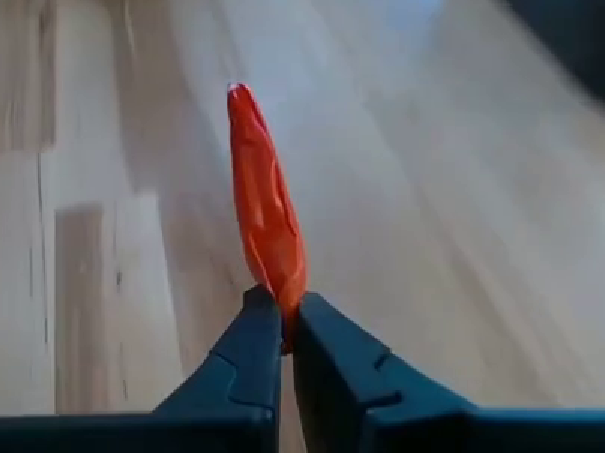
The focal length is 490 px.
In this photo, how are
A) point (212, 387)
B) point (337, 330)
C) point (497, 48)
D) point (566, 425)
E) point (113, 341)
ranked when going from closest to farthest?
1. point (566, 425)
2. point (212, 387)
3. point (337, 330)
4. point (113, 341)
5. point (497, 48)

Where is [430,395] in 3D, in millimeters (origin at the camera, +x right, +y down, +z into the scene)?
(16, 22, 64)

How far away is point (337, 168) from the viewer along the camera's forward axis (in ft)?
0.721

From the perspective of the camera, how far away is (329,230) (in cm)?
20.1

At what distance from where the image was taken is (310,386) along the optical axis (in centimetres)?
8.5

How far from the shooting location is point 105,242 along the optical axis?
0.629 feet

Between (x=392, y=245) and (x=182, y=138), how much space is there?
4.27 inches

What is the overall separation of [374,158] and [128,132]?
0.117 meters

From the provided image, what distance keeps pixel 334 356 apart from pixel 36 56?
269mm

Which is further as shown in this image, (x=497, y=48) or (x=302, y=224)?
(x=497, y=48)

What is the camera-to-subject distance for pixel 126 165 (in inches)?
8.50

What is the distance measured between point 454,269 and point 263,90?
128mm

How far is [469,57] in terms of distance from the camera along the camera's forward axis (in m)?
0.269

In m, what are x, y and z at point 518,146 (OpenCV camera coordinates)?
(0.097, -0.036, 0.232)

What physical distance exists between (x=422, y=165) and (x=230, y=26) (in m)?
0.143

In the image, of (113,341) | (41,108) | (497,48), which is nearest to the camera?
(113,341)

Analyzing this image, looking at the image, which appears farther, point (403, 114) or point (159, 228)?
point (403, 114)

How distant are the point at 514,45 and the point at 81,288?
25.2 cm

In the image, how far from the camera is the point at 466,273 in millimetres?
192

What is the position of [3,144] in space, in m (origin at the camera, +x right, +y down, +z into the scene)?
(-0.144, -0.040, 0.221)

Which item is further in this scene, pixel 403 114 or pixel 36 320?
pixel 403 114

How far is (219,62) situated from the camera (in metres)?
0.262

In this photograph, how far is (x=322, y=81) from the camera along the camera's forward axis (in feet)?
0.836
